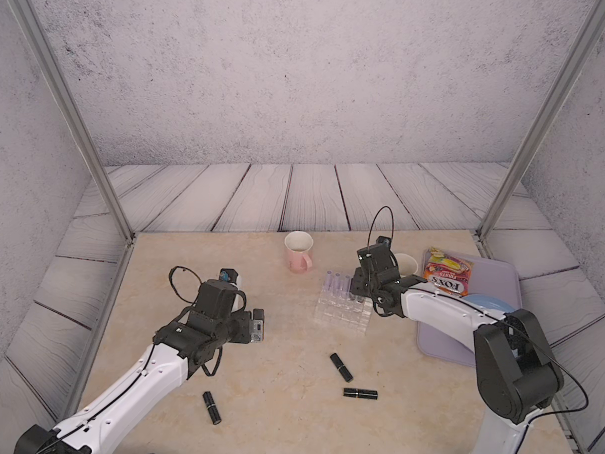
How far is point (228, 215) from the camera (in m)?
1.22
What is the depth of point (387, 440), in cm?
82.5
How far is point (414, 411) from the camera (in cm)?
86.4
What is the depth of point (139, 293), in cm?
108.8
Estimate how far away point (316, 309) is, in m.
1.01
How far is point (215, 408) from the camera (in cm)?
86.4
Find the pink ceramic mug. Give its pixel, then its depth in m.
(299, 244), 1.086 m
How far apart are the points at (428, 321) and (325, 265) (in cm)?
53.8
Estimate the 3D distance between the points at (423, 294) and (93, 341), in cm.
87.4
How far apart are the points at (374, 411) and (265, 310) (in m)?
0.38
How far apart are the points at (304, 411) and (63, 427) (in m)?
0.55
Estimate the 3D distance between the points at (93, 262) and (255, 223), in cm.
49.8
